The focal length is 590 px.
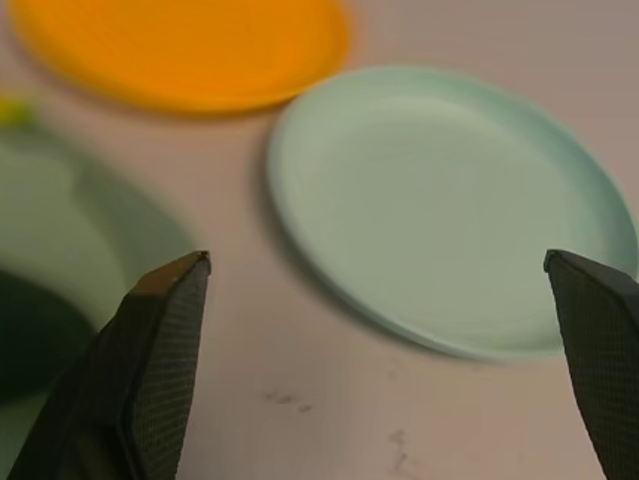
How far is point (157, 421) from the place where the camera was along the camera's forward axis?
0.09 m

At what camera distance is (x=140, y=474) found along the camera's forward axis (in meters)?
0.09

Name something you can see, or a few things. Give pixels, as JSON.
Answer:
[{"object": "green plate", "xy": [453, 203]}]

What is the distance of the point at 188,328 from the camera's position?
114 millimetres

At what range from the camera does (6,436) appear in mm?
194

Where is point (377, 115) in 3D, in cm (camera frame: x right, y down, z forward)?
(3.3, -7.1, 33.1)

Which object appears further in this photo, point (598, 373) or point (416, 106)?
point (416, 106)

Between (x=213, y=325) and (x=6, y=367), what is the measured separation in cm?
7.5

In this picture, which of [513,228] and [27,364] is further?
[513,228]

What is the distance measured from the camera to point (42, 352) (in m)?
0.21

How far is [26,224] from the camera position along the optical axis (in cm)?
24.2

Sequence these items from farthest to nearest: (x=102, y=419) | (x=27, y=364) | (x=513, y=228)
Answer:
(x=513, y=228) > (x=27, y=364) > (x=102, y=419)

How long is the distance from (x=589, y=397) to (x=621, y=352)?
1.5cm

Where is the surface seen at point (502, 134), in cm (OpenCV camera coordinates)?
(10.8, -6.2, 34.3)

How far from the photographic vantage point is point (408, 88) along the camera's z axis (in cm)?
34.3

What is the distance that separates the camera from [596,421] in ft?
0.34
